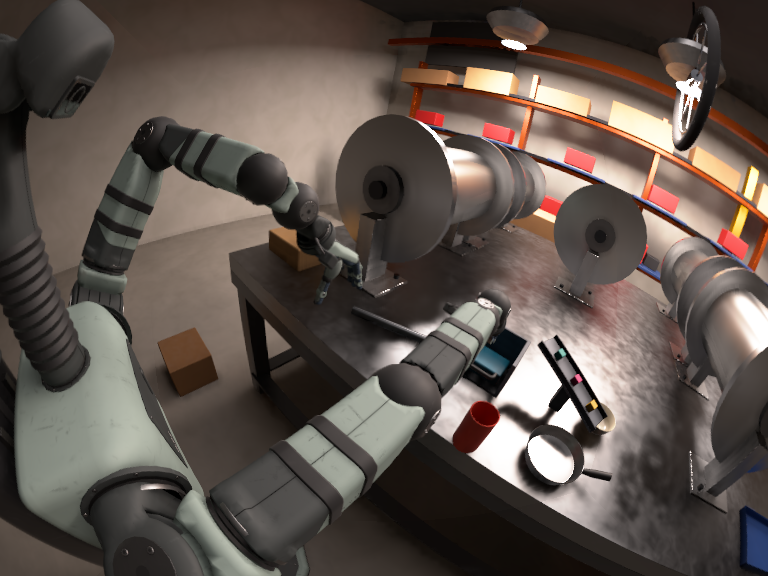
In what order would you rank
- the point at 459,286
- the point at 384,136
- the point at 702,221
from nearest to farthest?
the point at 384,136 < the point at 459,286 < the point at 702,221

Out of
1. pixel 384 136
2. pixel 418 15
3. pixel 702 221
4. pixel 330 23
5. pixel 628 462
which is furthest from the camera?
pixel 418 15

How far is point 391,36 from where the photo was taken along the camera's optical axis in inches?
150.98

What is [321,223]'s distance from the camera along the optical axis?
1.390 feet

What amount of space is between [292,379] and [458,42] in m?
4.317

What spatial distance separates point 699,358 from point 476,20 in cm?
497.2

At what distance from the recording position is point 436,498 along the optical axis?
120.3cm

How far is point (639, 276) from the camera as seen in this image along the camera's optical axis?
2906 mm

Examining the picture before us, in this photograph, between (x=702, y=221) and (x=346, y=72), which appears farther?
(x=346, y=72)

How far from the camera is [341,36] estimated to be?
3.266 metres

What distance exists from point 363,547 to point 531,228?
2740mm

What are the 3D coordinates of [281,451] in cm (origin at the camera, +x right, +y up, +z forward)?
(-8.3, -13.3, 20.7)

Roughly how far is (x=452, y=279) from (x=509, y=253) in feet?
2.299

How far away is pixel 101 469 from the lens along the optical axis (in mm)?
121

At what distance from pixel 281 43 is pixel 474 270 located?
377.7cm

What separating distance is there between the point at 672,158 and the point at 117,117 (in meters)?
5.776

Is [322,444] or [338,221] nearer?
[322,444]

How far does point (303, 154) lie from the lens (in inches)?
157.53

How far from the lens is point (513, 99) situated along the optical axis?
9.143ft

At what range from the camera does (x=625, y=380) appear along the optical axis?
871 mm

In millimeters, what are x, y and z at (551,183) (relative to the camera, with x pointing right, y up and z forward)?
(2266, 1414, 3413)

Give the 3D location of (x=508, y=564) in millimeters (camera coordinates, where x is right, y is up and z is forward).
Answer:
(588, -1305, 880)

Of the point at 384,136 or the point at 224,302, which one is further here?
the point at 224,302
